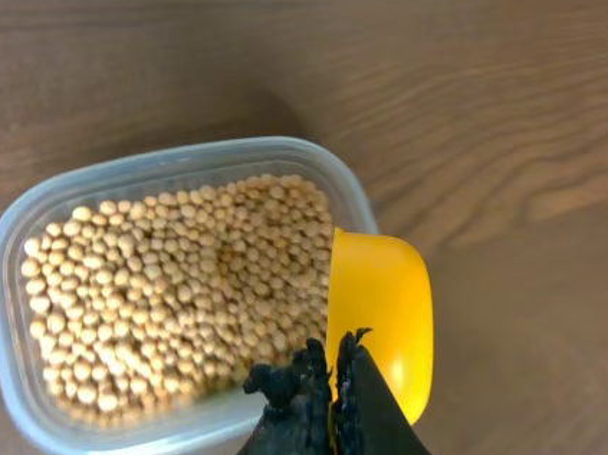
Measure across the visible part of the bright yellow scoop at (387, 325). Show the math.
Real size ~ 2.9 cm
Endpoints: (327, 323), (432, 328)
Size in pixels = sqrt((432 - 327)**2 + (328 - 323)**2) = 105 px
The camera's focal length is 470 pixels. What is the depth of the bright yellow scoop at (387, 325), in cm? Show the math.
Depth = focal length * real size / size in pixels = 470 * 2.9 / 105 = 13.0 cm
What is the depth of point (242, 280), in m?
0.226
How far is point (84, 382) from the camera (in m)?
0.184
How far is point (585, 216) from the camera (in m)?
0.345
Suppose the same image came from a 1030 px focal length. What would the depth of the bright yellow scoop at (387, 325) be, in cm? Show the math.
Depth = focal length * real size / size in pixels = 1030 * 2.9 / 105 = 28.4 cm
